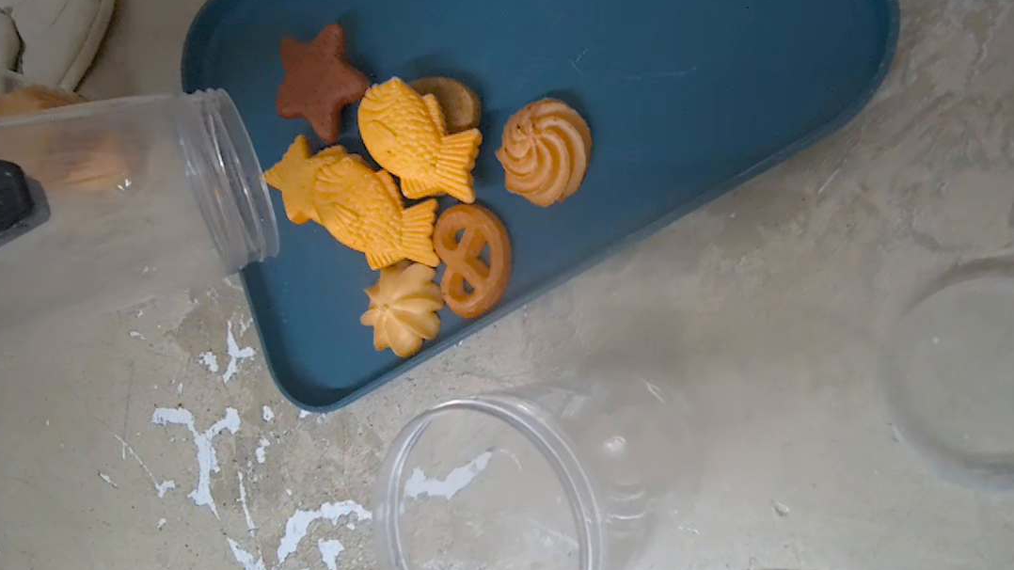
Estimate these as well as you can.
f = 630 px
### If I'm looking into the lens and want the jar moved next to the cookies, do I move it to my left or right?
left

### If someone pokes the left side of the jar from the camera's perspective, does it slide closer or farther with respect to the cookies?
closer

